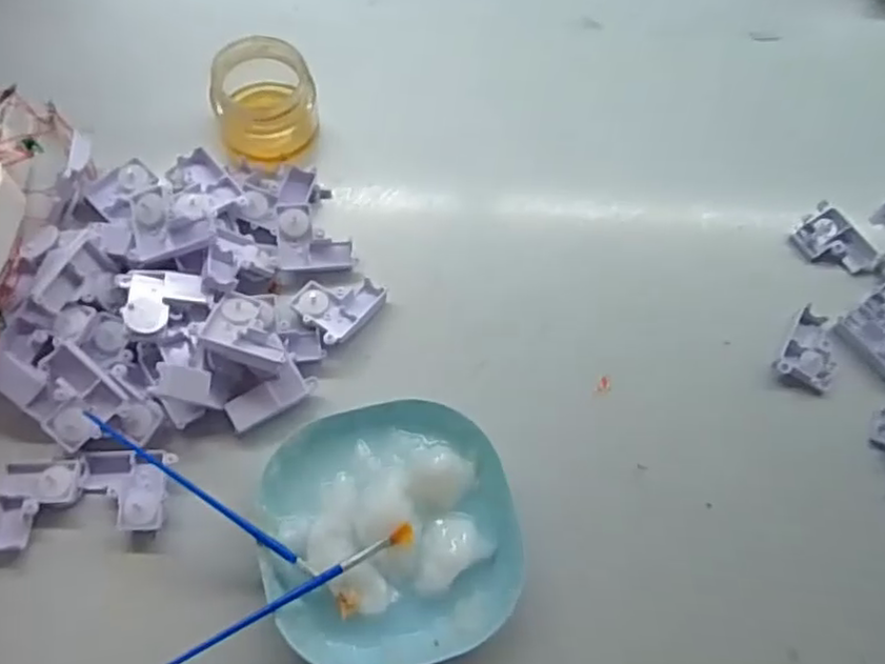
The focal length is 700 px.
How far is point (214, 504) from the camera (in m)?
0.34
